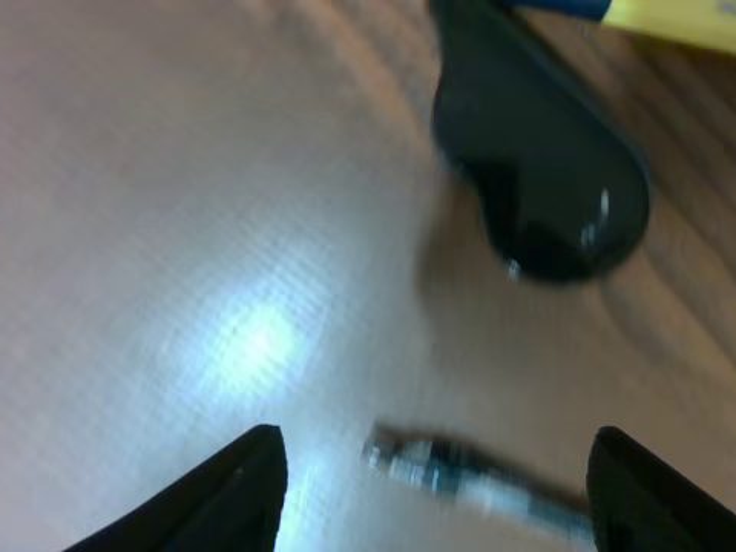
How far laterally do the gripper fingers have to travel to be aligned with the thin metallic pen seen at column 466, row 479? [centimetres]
My estimate is 1.2 centimetres to the right.
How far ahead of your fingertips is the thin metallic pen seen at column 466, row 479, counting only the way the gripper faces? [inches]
Close to 1.9 inches.
